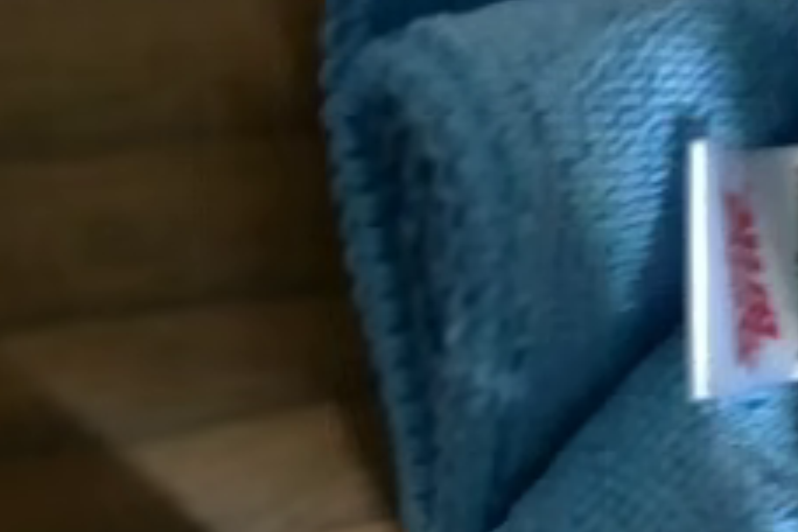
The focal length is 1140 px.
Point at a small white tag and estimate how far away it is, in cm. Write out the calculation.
Pixel: (785, 327)
Opposite edges: (777, 151), (789, 378)
Span in pixels = sqrt((789 - 777)**2 + (378 - 151)**2) = 227 px
True span ~ 1.9 cm
Distance from the camera = focal length * true span / span in pixels = 1140 * 1.9 / 227 = 9.5 cm
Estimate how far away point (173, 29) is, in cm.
8.9
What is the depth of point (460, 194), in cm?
8.6
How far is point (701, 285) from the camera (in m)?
0.09
